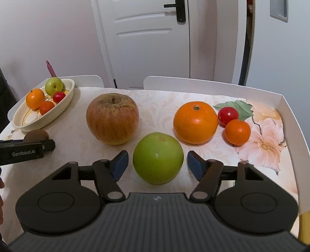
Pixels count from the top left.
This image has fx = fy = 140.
The green apple at (158, 158) appears at a camera distance of 11.4 cm.
In camera coordinates, the floral cloth at (271, 146) has a depth of 16.2 cm.
Between the red tomato at (227, 114) and the big russet apple at (112, 118), the greater distance from the camera belongs to the red tomato.
The distance between the lens and the small tangerine at (237, 132) is 16.4 cm.
